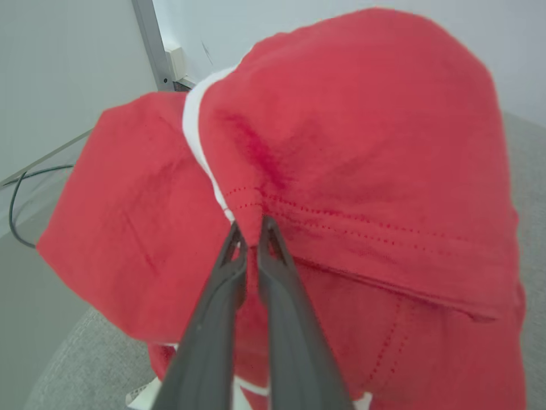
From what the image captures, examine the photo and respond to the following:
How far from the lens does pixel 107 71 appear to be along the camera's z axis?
0.620 metres

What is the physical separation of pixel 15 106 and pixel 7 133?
58mm

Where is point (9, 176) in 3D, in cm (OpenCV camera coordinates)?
(-56.3, -6.2, 52.8)

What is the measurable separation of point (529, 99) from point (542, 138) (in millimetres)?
66

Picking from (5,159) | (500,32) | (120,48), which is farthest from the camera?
(120,48)

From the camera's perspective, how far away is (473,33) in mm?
417

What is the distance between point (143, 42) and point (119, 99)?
5.91 inches

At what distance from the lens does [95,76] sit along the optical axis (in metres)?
0.600

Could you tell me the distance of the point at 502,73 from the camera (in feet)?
1.394

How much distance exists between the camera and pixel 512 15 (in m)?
0.382

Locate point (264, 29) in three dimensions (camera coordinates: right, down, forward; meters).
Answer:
(-0.017, -0.361, 0.574)

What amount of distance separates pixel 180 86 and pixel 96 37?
9.70 inches

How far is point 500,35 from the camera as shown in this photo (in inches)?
15.84

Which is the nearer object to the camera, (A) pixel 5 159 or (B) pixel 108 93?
(A) pixel 5 159

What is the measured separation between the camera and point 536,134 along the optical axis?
0.442 m

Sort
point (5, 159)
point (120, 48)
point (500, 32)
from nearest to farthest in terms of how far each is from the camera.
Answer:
point (500, 32)
point (5, 159)
point (120, 48)

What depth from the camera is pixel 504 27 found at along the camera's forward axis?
0.394m

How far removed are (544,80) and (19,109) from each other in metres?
0.893

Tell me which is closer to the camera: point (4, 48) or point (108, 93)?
point (4, 48)

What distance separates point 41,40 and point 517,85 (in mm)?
818

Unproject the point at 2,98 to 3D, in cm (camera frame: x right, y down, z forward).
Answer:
(-50.9, -20.3, 46.4)

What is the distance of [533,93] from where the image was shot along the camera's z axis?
0.418m

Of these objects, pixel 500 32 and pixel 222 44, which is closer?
pixel 500 32
